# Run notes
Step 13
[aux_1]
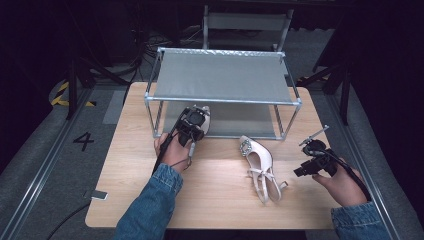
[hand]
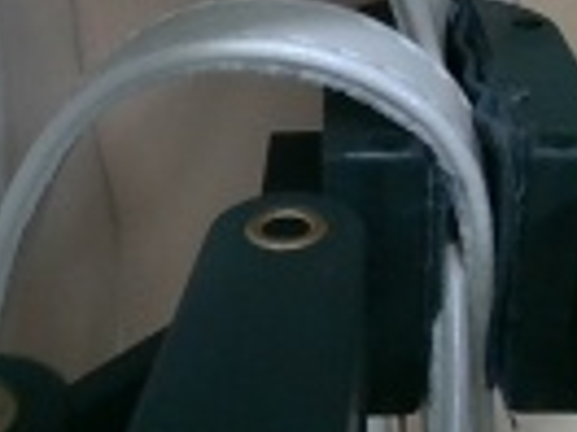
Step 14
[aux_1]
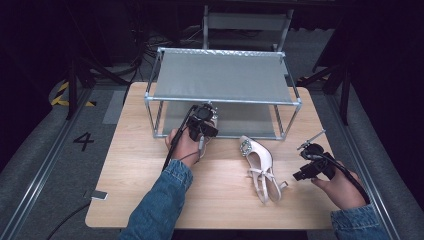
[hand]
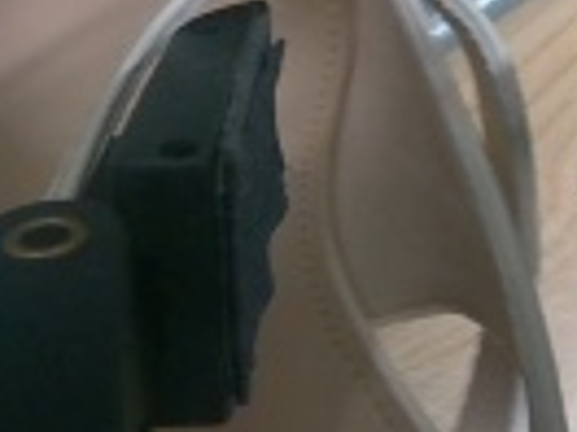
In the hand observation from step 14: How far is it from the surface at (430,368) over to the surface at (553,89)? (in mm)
56 mm
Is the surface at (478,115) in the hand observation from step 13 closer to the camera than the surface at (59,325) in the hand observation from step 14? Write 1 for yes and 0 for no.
0
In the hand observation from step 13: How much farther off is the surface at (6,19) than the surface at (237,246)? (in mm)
71 mm
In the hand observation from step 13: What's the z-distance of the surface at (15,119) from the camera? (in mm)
153 mm
